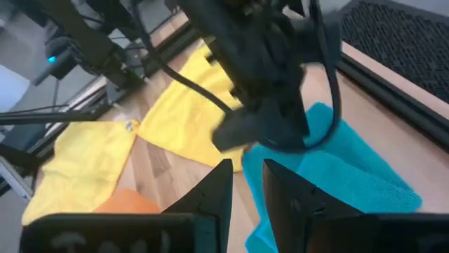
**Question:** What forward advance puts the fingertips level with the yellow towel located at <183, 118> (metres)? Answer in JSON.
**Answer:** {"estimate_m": 0.331}

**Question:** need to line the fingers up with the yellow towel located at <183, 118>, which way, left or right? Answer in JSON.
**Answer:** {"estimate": "left"}

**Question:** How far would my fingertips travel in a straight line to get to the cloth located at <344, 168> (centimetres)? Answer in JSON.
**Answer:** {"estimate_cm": 20.3}

